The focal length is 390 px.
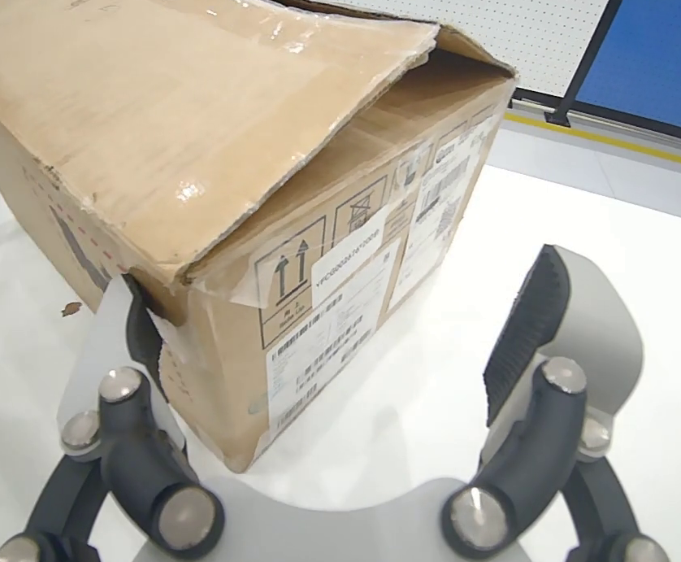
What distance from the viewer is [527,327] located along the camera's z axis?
0.094 meters

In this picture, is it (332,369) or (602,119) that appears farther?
(602,119)

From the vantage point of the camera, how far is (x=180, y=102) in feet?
0.431

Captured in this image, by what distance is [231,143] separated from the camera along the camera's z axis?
0.119 metres

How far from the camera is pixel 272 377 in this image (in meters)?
0.185

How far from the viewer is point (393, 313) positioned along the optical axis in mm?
306

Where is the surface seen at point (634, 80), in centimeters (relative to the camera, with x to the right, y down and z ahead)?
(158.5, -105.1, 192.0)

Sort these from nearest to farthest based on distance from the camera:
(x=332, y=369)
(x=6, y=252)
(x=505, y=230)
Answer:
(x=332, y=369)
(x=6, y=252)
(x=505, y=230)

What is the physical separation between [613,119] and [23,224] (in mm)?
2670

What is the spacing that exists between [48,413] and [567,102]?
2.593 meters

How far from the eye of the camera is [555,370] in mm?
78

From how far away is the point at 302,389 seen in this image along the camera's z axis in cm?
22.8

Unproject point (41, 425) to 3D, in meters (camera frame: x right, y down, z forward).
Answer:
(-0.172, 0.084, 0.235)

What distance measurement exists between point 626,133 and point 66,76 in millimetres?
2680

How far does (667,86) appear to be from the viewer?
1887mm

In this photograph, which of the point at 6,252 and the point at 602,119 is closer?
the point at 6,252

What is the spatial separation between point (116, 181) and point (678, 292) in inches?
17.61

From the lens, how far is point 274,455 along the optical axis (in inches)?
9.35

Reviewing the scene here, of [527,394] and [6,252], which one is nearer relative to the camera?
[527,394]

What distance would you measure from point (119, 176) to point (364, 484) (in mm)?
201

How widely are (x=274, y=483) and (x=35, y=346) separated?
0.181 metres

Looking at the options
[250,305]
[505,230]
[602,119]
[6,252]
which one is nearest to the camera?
[250,305]

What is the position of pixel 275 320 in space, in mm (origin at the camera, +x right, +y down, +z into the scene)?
(-26, 17, 157)
